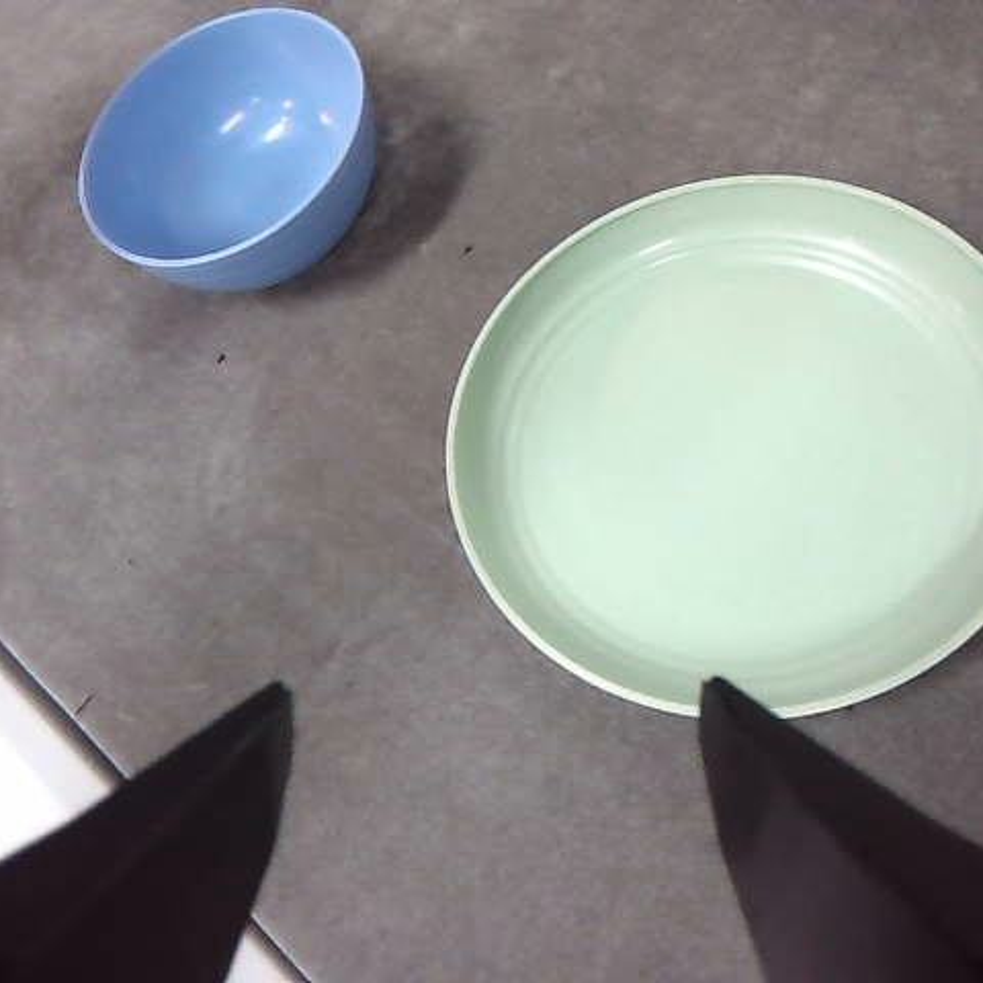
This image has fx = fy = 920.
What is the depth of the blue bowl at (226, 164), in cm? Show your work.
True size: about 12.9 cm
Edges: (84, 149), (373, 149)
Size in the image = 373 - 84 = 289 px
Depth = focal length * true size / size in the image = 920 * 12.9 / 289 = 41.1 cm
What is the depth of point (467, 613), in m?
0.34
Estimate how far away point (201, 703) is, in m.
0.36
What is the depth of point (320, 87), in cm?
42.5
